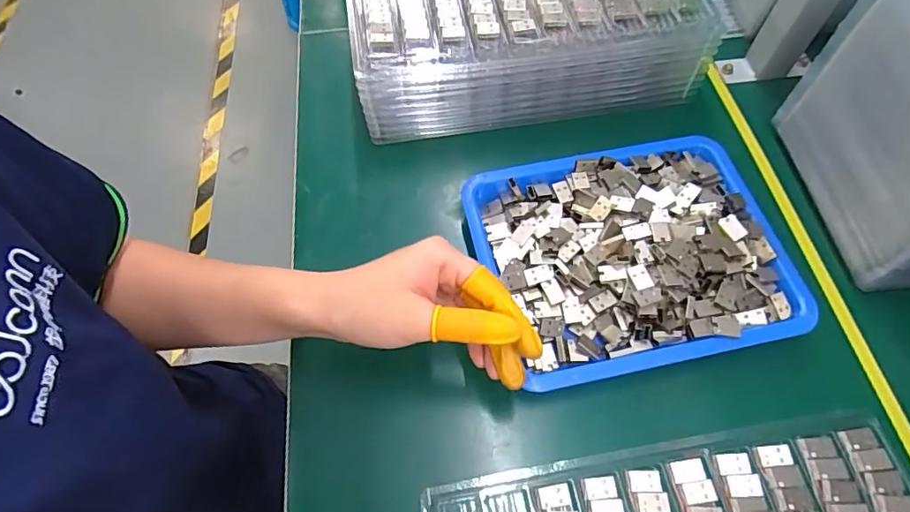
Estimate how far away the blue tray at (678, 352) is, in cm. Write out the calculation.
Opposite edges: (471, 254), (750, 194)
True span ≈ 21.0 cm
Span in the image = √((750 - 471)² + (254 - 194)²) = 285 px
Focal length ≈ 510 px
Distance = focal length · true span / span in the image = 510 · 21.0 / 285 = 37.6 cm
